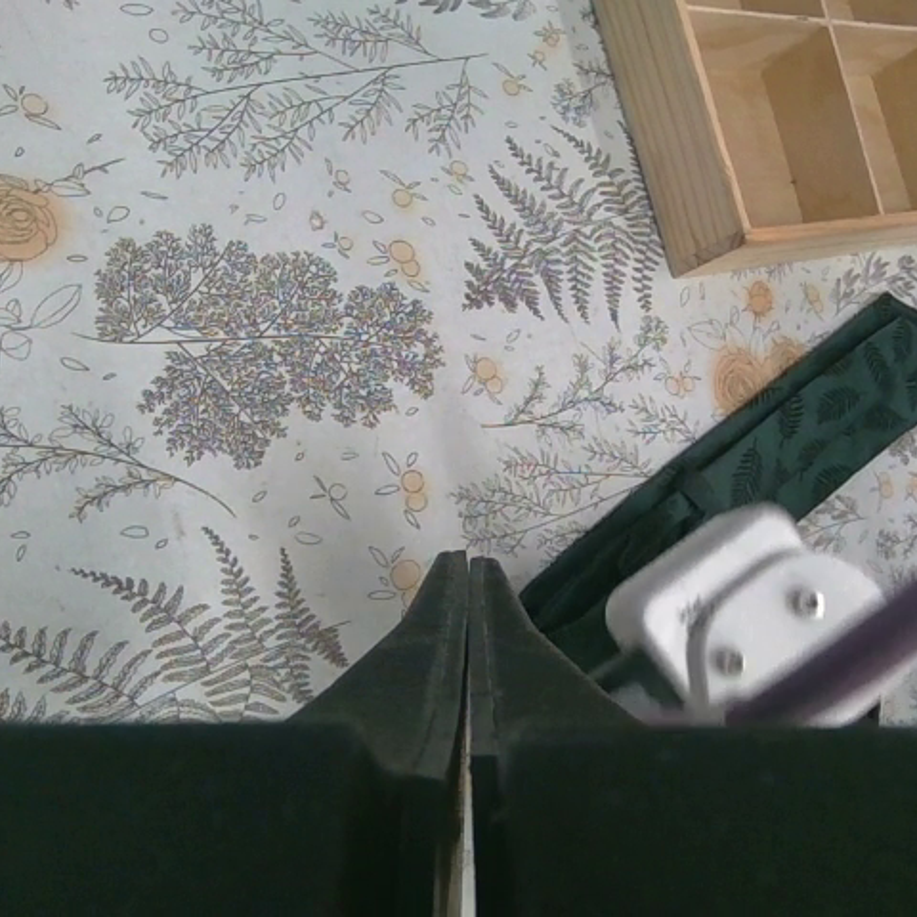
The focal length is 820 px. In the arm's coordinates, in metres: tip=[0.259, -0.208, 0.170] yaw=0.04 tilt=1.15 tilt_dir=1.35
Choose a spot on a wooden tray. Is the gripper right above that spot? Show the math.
Wooden tray: at (849, 125)
Spot straight below the gripper: (248, 604)
Offset right in the picture ≈ 0.286 m
Offset up in the picture ≈ 0.255 m
Picture right, in the arm's axes = (cos(yaw), sin(yaw)) = (cos(0.04), sin(0.04)) = (0.999, 0.040)
Picture up, in the arm's axes = (-sin(yaw), cos(yaw)) = (-0.040, 0.999)
Move = offset right × picture right + offset up × picture up = 0.286 × (0.999, 0.040) + 0.255 × (-0.040, 0.999) = (0.276, 0.266) m
New position = tip + move = (0.259, -0.208) + (0.276, 0.266) = (0.535, 0.058) m
Length of the move = √(0.276² + 0.266²) = 0.383 m
Lined up (within 0.02 m)? 0.383 ≥ 0.02, so no
